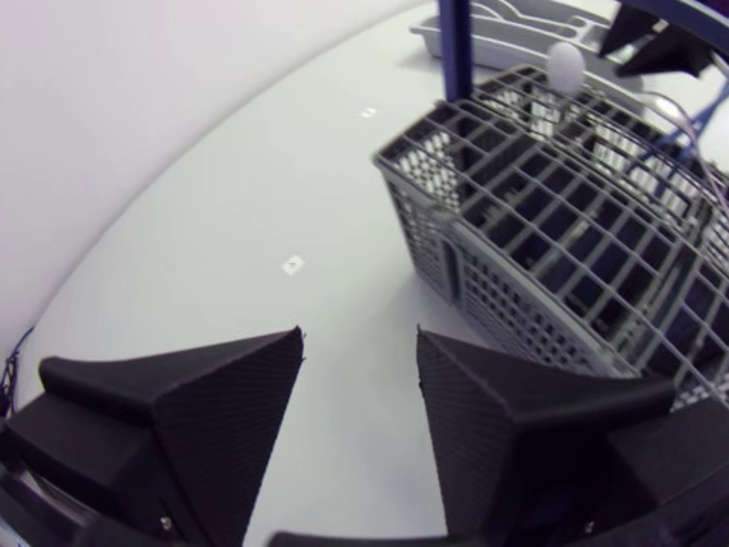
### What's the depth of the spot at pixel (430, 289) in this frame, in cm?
I'd estimate 26.5 cm.

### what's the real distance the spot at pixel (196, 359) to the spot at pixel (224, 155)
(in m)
Approximately 0.469 m.

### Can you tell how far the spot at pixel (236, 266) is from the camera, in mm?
Roughly 337 mm from the viewpoint.

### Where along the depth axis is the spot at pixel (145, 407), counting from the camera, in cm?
Approximately 4.5 cm.

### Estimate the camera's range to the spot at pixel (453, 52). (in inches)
Close to 6.3 in.

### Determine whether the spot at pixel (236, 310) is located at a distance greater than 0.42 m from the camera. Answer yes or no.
no

